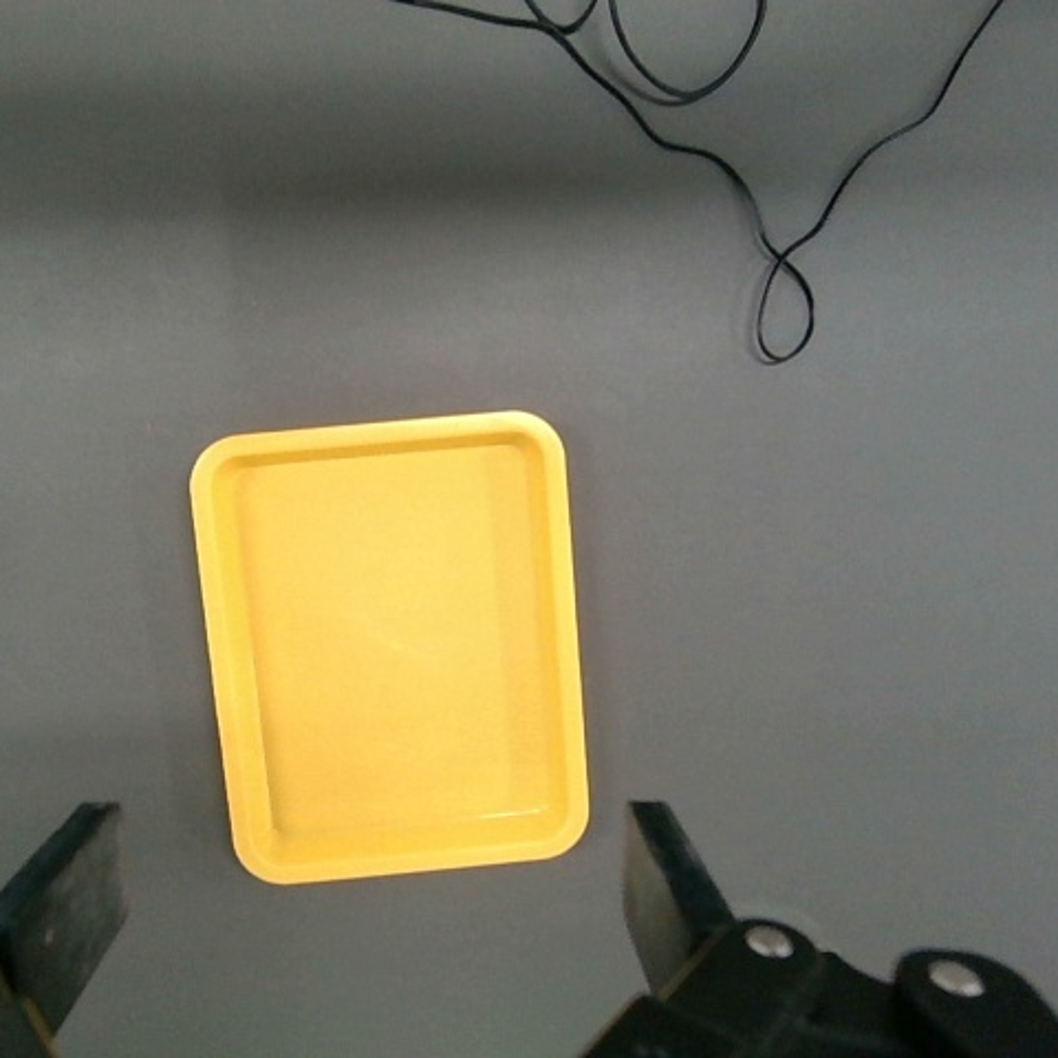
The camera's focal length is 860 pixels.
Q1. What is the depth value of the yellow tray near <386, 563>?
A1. roughly 63.9 centimetres

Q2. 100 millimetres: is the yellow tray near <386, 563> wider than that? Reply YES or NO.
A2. YES

